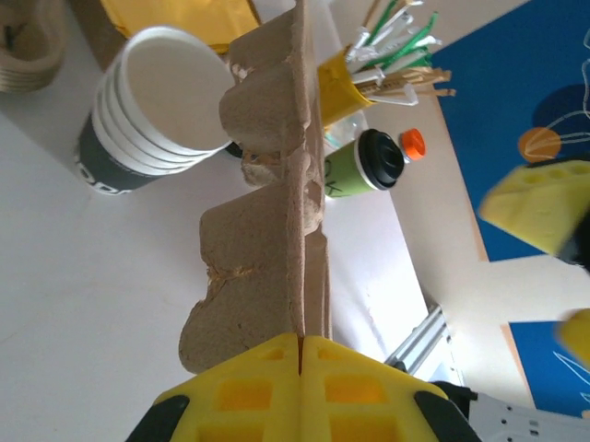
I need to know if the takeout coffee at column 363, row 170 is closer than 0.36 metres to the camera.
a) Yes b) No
b)
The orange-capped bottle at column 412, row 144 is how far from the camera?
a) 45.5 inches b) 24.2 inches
b)
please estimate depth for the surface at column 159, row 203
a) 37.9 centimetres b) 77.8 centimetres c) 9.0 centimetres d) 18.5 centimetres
a)
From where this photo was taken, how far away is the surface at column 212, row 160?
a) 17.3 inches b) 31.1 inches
a)
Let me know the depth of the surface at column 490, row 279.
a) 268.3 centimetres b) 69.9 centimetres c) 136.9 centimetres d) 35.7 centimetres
b)
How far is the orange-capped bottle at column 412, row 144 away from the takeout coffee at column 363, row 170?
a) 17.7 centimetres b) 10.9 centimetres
a)
